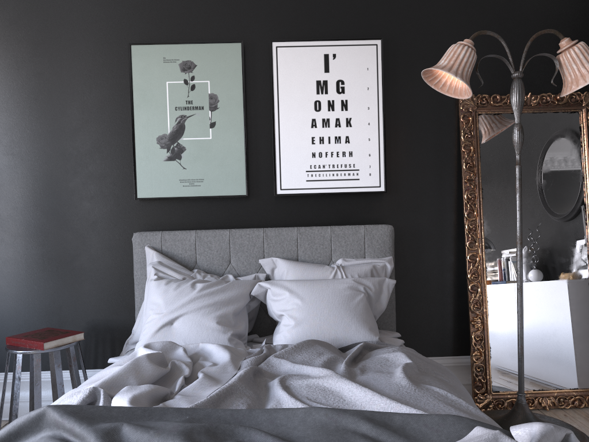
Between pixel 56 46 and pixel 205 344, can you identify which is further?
pixel 56 46

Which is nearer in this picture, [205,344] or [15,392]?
[205,344]

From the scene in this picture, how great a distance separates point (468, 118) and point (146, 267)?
2.46m

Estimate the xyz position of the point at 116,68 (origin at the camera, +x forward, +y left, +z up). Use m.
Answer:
(3.56, 1.24, 1.14)

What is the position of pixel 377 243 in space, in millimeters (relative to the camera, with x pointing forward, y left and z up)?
(3480, -567, -85)

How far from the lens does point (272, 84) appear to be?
11.6ft

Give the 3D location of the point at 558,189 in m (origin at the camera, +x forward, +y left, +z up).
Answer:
(3.58, -1.85, 0.29)

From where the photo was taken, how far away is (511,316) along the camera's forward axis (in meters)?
3.53

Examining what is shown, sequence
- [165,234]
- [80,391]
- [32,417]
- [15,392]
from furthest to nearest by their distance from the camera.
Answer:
[165,234] > [15,392] > [80,391] > [32,417]

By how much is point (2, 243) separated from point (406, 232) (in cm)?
286

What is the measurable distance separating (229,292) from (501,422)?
70.5 inches

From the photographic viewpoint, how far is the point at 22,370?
3.62 meters

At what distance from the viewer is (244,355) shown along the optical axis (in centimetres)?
249

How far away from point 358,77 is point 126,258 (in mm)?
2064

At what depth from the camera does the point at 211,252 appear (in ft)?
11.3

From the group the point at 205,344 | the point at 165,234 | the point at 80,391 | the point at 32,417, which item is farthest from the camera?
the point at 165,234

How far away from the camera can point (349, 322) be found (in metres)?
2.86

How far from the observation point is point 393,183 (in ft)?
11.9

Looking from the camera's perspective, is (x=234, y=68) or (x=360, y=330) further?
(x=234, y=68)

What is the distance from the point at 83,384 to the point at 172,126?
6.28ft

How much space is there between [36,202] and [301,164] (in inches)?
73.8

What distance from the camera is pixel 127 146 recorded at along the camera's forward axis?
3578 mm

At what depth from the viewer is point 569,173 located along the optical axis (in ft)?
11.8
